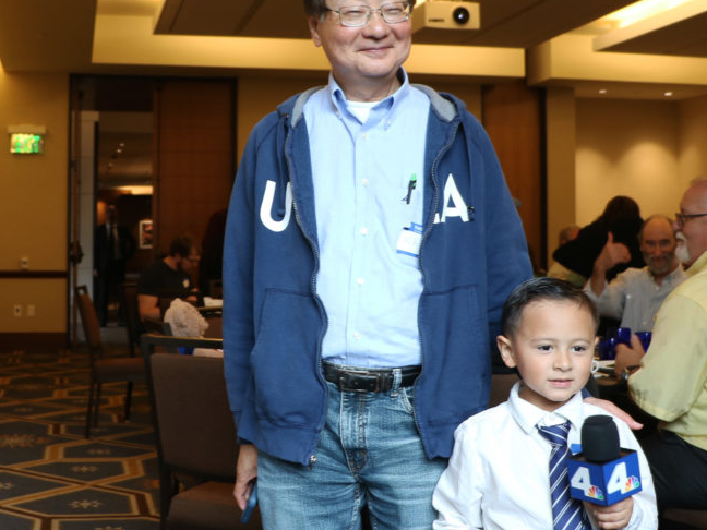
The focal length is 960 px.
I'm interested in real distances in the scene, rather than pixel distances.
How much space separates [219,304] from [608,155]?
7.89 meters

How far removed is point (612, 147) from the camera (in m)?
13.1

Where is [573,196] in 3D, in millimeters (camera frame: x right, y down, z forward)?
(2698, -836, 11601)

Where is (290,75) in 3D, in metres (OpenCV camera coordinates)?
(-0.71, -2.16, 10.98)

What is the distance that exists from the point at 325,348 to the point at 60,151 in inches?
406

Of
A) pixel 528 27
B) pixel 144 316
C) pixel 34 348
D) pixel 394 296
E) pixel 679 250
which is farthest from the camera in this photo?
pixel 34 348

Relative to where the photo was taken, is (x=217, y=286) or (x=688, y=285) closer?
(x=688, y=285)

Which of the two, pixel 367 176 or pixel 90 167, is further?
pixel 90 167

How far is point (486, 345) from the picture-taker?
1673 mm

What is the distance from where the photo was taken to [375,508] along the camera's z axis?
1680mm

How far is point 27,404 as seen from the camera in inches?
298

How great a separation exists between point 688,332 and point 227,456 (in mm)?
1388

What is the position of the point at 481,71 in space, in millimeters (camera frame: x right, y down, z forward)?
(1466, -2219, 10855)

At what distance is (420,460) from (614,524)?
361 millimetres

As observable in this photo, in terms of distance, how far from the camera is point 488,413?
167cm

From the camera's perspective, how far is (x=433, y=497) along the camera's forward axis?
5.37 feet

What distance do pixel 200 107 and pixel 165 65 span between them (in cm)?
94

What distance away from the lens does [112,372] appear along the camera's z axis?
6.28 meters

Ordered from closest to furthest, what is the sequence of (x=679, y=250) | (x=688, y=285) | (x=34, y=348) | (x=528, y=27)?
(x=688, y=285)
(x=679, y=250)
(x=528, y=27)
(x=34, y=348)

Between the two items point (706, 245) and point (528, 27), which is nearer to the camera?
point (706, 245)

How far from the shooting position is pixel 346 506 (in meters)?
1.68

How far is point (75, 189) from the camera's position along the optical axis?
1127 cm

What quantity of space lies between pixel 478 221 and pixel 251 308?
0.44 meters
